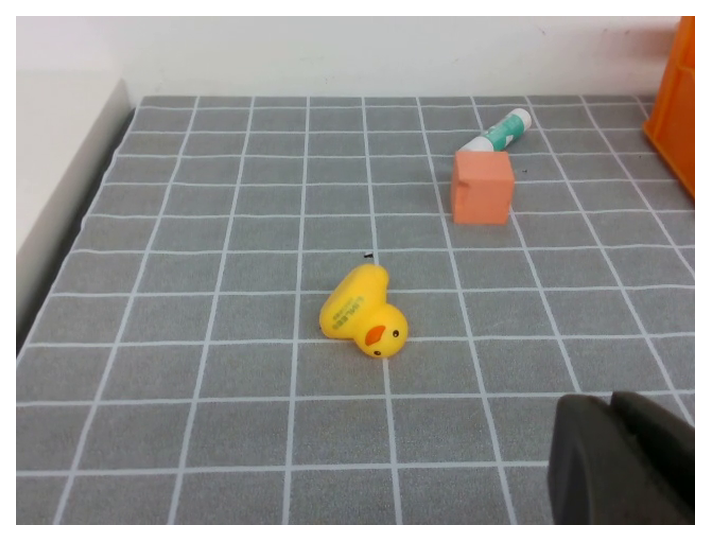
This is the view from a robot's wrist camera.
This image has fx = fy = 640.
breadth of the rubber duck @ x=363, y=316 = 43 millimeters
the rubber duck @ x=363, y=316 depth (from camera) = 333 millimeters
